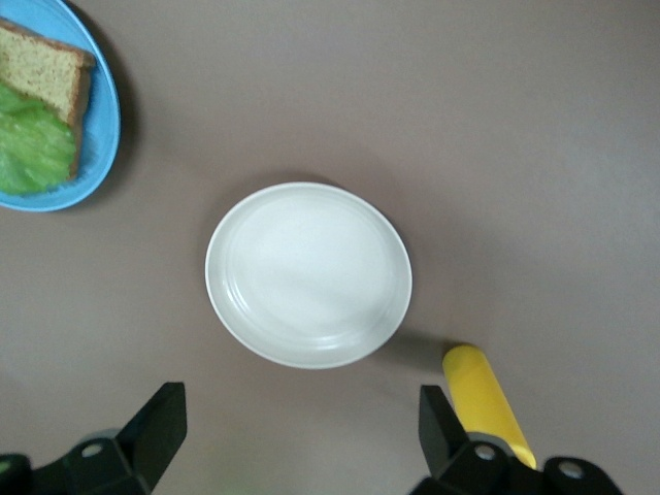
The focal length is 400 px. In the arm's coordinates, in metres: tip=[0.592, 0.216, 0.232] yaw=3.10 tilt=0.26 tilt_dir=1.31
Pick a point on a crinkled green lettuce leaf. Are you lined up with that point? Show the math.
Crinkled green lettuce leaf: pixel (37, 143)
Going straight down, the gripper lands at: (332, 223)
Error right in the image: about -0.253 m
Error up in the image: about 0.078 m
Image right, in the arm's axes = (cos(yaw), sin(yaw)) = (cos(3.10), sin(3.10)) = (-0.999, 0.042)
Image up, in the arm's axes = (-sin(yaw), cos(yaw)) = (-0.042, -0.999)
Move = error right * image right + error up * image up = -0.253 * (-0.999, 0.042) + 0.078 * (-0.042, -0.999) = (0.249, -0.089) m
Target = tip + move = (0.592, 0.216) + (0.249, -0.089) = (0.841, 0.127) m
Length of the move = sqrt(0.249^2 + (-0.089)^2) = 0.264 m
Lined up (within 0.02 m)? 0.264 >= 0.02, so no
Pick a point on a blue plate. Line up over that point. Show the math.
Blue plate: pixel (48, 18)
Going straight down, the gripper lands at: (332, 223)
Error right in the image: about -0.229 m
Error up in the image: about 0.175 m
Image right, in the arm's axes = (cos(yaw), sin(yaw)) = (cos(3.10), sin(3.10)) = (-0.999, 0.042)
Image up, in the arm's axes = (-sin(yaw), cos(yaw)) = (-0.042, -0.999)
Move = error right * image right + error up * image up = -0.229 * (-0.999, 0.042) + 0.175 * (-0.042, -0.999) = (0.221, -0.184) m
Target = tip + move = (0.592, 0.216) + (0.221, -0.184) = (0.813, 0.032) m
Length of the move = sqrt(0.221^2 + (-0.184)^2) = 0.288 m
Already lined up (within 0.02 m)? 0.288 >= 0.02, so no
